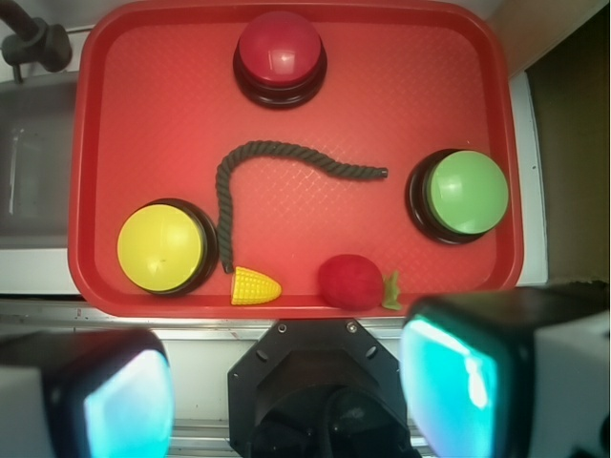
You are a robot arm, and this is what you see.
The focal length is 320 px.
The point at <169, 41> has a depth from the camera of 308 millimeters.
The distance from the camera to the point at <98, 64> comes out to 301 millimeters.
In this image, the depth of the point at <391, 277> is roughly 291 millimeters.
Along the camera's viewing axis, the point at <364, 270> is 271 millimeters out.
